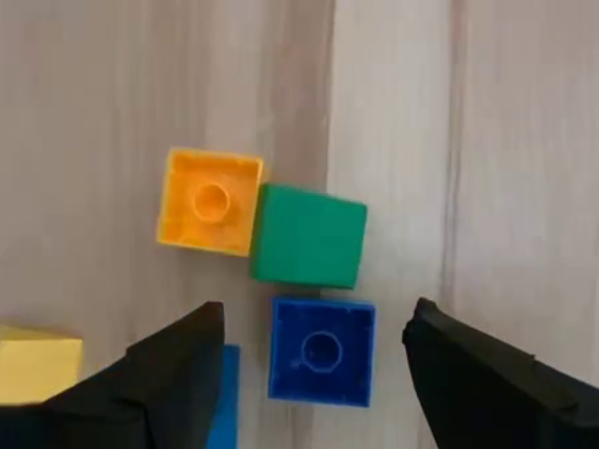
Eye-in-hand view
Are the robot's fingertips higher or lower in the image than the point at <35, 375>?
higher
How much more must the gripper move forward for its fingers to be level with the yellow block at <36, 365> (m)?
about 0.035 m
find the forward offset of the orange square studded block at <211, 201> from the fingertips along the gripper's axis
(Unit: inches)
about 1.6 in
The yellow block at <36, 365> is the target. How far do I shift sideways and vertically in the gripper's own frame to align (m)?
left by 0.098 m, down by 0.041 m
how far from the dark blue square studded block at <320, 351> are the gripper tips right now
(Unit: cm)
about 3.2 cm
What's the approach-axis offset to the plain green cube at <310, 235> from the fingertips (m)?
about 0.030 m
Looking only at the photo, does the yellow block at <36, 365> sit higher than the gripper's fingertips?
nope
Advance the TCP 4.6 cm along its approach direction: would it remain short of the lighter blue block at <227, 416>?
nope
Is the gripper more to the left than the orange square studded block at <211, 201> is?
nope
